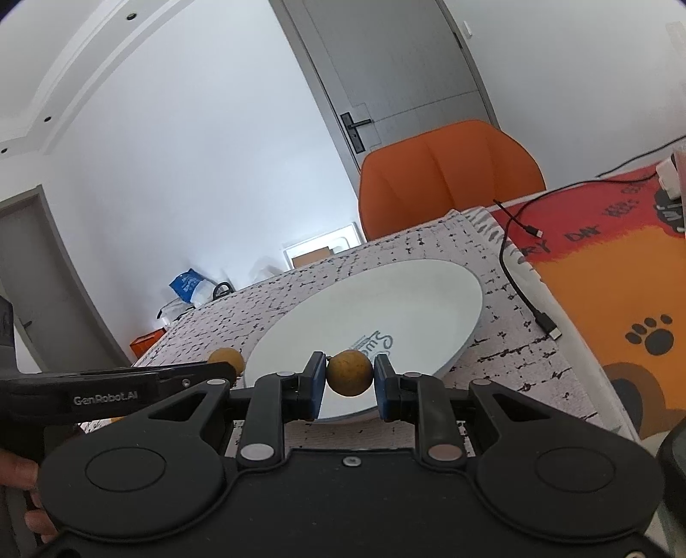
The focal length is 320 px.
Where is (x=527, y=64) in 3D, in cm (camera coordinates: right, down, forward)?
(64.1, -80.7, 83.9)

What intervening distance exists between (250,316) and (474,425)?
43.5 cm

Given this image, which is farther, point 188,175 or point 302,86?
point 188,175

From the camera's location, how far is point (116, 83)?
4.808ft

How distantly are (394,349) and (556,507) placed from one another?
222 mm

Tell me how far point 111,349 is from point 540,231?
10.010ft

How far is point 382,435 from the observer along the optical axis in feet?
0.614

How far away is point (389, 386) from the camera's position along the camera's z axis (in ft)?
0.321

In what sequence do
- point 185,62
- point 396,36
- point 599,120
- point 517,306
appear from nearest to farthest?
1. point 517,306
2. point 599,120
3. point 396,36
4. point 185,62

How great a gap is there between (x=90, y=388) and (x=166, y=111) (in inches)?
84.71

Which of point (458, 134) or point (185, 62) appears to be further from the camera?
point (185, 62)

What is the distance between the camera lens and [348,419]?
0.176 metres

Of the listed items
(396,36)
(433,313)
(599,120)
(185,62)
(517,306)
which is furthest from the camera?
(185,62)

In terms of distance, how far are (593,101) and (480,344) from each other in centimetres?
87.7

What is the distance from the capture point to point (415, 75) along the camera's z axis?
4.596ft

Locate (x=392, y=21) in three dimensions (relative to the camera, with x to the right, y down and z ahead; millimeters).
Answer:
(210, -1401, 1274)

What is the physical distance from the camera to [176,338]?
1.777ft

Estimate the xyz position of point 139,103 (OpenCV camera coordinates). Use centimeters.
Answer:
(-142.8, -121.2, 153.9)

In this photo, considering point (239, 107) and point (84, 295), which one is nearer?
point (239, 107)

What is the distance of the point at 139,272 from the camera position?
2.078 metres

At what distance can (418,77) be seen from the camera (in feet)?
4.599

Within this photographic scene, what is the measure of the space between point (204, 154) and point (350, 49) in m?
1.047

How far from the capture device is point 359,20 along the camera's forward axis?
129.0cm
